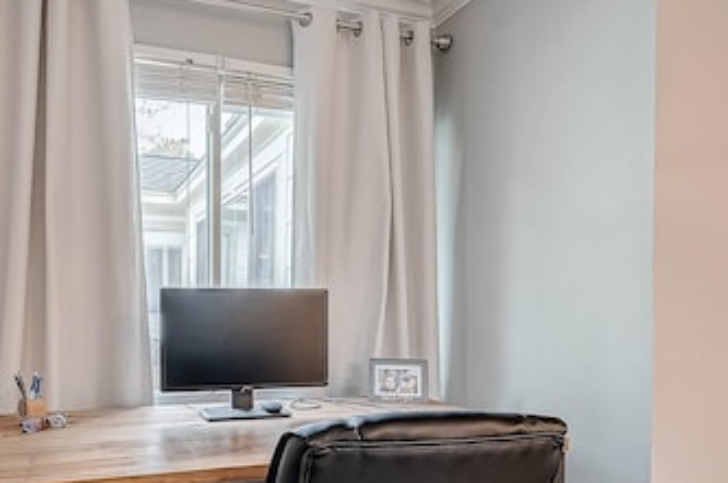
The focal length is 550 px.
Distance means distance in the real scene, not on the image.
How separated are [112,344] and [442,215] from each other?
5.40ft

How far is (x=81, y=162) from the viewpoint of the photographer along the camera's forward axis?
2.00 m

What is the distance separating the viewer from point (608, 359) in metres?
1.93

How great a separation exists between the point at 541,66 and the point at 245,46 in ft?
3.97

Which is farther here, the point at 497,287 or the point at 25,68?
the point at 497,287

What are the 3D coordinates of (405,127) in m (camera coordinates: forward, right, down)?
(2.72, 0.16, -0.51)

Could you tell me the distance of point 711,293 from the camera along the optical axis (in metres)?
1.94

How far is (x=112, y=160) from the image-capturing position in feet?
6.60

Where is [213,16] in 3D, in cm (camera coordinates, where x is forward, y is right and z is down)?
(243, -68, -96)

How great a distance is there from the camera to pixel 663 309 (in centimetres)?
183

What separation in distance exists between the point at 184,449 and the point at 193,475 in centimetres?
20

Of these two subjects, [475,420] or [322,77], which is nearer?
[475,420]

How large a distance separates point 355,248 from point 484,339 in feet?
2.24

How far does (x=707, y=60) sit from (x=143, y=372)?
84.6 inches

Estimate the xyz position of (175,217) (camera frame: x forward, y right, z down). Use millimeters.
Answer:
(2413, -864, -105)

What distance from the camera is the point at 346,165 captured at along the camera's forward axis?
2.56m

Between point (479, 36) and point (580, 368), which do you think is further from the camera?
point (479, 36)

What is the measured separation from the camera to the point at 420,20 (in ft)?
9.36

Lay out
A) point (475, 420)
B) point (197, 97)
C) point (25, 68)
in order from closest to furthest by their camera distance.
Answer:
point (475, 420)
point (25, 68)
point (197, 97)

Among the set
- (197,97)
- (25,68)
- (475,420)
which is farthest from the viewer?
(197,97)

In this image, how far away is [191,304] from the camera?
1844 mm

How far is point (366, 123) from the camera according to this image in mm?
2556

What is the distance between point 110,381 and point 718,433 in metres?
2.07
